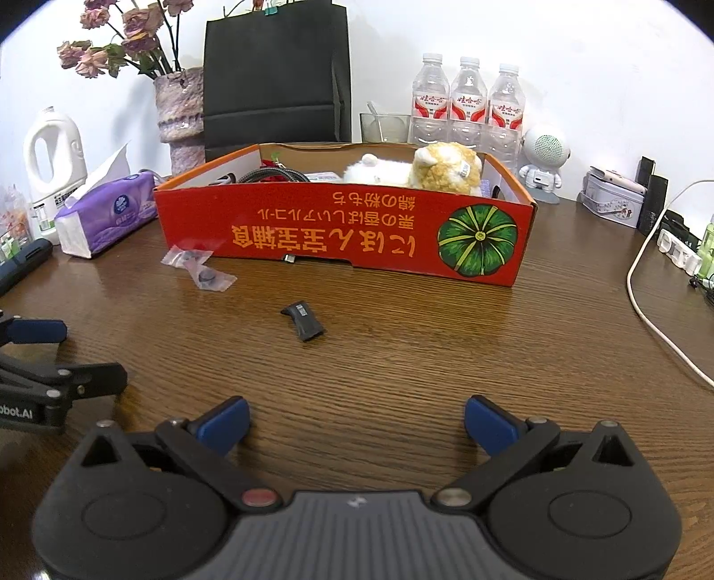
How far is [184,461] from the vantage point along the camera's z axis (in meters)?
0.065

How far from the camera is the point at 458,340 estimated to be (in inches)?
7.82

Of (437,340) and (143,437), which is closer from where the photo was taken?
(143,437)

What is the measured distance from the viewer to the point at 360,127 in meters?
0.539

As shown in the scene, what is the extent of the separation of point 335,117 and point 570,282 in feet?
1.334

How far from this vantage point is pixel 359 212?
9.07 inches

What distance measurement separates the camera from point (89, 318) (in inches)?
8.51

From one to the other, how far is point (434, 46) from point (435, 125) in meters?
0.160

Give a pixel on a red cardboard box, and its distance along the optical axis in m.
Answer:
(339, 232), 0.245 m

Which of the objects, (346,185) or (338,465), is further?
(346,185)

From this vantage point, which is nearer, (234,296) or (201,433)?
(201,433)

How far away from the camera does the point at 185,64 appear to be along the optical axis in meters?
0.499

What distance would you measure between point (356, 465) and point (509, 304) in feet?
0.538

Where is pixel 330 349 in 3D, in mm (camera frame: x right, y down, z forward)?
(-17, 16, 193)

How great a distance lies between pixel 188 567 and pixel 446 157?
0.255 meters

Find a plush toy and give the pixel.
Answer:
[429,170]

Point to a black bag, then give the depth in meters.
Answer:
[277,76], 0.415 meters

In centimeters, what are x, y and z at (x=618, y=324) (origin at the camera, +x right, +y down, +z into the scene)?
(21.3, 0.2, 21.1)

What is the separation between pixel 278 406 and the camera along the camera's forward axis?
160mm

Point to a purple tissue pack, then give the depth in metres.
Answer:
(107, 214), 0.311 metres

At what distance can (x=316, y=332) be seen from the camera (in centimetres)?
19.8
